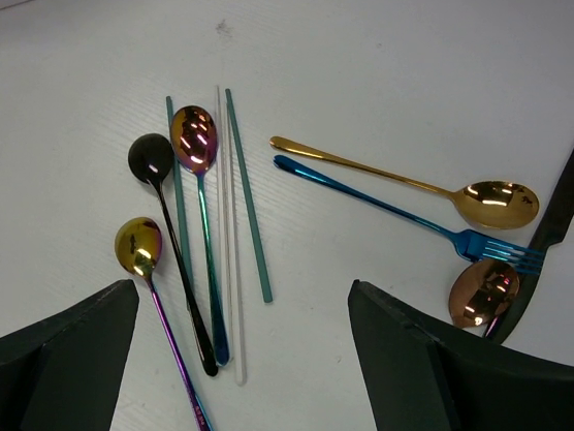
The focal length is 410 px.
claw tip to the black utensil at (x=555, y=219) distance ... 289 mm
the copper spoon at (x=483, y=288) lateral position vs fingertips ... 171 mm right
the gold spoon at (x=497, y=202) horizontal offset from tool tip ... 188 mm right
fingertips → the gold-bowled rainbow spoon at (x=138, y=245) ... 184 mm
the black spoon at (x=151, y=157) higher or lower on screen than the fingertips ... Higher
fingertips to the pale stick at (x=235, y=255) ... 174 mm
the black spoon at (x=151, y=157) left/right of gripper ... Left
